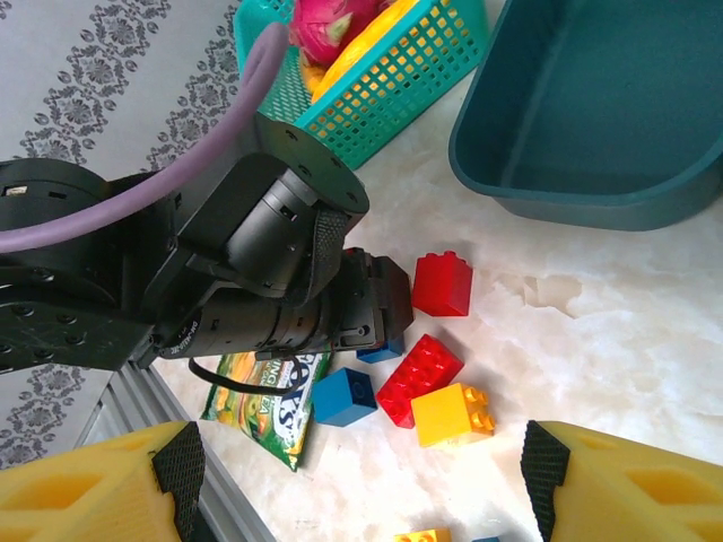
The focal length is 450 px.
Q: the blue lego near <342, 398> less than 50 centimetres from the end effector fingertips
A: Yes
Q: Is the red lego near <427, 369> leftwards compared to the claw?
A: No
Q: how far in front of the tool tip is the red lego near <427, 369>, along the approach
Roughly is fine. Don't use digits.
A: Nineteen centimetres
